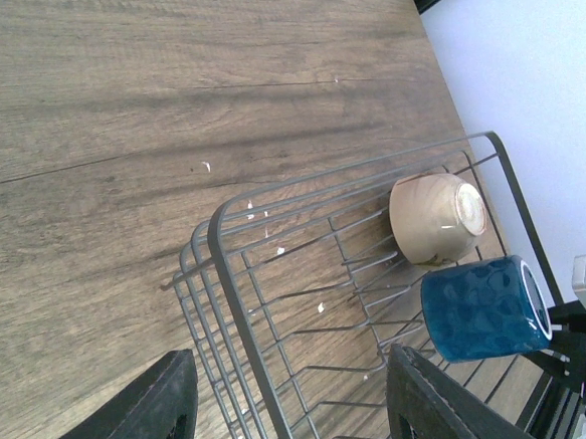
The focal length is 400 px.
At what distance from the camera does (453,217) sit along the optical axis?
0.404 m

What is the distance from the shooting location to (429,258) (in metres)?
0.424

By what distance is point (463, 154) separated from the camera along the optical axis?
2.148 feet

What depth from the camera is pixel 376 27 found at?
1.894 ft

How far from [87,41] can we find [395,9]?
19.96 inches

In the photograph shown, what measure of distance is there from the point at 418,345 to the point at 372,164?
216mm

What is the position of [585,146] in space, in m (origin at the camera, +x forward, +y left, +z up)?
(0.614, -0.457, 0.114)

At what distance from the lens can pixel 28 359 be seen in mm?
217

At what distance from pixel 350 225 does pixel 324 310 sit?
100 mm

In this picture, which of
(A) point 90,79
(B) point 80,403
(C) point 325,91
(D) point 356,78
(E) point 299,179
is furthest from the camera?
(D) point 356,78

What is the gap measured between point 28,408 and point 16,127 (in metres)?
0.168

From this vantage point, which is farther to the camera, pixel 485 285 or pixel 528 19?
pixel 528 19

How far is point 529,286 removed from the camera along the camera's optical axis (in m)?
0.327

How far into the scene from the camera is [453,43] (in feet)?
2.332

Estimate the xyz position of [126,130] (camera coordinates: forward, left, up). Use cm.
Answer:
(29.1, 12.4, 6.6)

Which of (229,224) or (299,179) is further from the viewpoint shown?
(299,179)

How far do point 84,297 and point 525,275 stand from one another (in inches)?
13.36

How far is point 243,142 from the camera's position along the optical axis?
36.1 cm

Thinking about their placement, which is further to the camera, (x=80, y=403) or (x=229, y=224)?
(x=229, y=224)

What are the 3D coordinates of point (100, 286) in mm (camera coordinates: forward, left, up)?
(251, 125, -43)

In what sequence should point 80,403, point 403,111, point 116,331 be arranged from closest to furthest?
point 80,403
point 116,331
point 403,111

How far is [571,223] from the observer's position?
0.650 m

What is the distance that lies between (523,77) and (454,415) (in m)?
0.736
